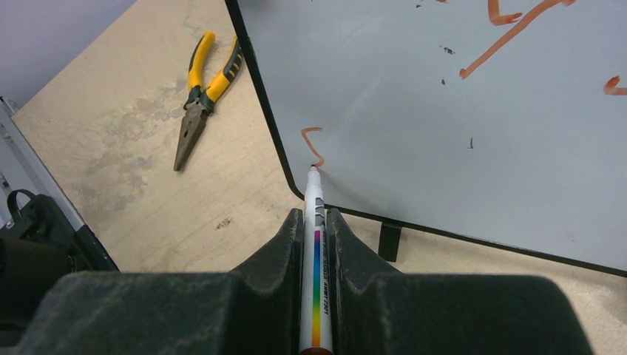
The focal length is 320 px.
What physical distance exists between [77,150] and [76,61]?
14.8cm

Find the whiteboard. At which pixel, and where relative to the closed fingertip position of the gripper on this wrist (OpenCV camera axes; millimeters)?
(458, 133), offset (69, -49, 5)

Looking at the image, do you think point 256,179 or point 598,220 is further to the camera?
point 256,179

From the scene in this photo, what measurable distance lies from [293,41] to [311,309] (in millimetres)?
111

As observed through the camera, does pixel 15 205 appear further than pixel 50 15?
No

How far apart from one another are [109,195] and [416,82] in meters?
0.314

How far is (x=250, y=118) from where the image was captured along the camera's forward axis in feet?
1.026

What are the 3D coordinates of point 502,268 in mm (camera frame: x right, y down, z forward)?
(124, 59, 217)

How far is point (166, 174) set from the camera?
0.311m

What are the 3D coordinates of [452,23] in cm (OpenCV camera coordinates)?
(4.9, -5.8, 11.6)

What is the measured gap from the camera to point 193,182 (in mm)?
300

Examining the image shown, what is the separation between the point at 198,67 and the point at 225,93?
0.042 metres

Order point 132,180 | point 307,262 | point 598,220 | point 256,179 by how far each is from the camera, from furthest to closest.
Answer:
point 132,180 > point 256,179 > point 598,220 > point 307,262

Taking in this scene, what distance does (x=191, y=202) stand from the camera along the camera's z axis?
29.3cm

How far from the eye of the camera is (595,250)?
0.183 metres

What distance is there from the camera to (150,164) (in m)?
0.320

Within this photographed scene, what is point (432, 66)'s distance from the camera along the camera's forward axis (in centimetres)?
13.2

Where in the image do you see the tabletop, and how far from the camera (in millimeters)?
(148, 185), 311 millimeters

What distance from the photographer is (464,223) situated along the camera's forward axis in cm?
20.4

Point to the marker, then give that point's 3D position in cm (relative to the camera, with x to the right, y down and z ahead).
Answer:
[315, 251], at (-0.2, 2.6, 11.8)
